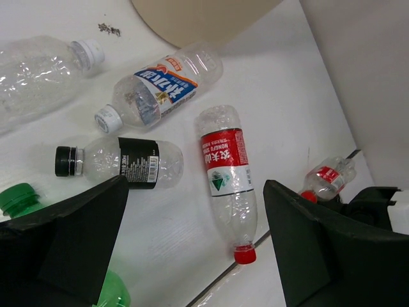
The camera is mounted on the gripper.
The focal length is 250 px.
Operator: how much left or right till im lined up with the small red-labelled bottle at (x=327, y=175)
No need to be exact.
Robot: Around 25 cm to the right.
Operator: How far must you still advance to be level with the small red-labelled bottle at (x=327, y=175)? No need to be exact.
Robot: Around 21 cm forward.
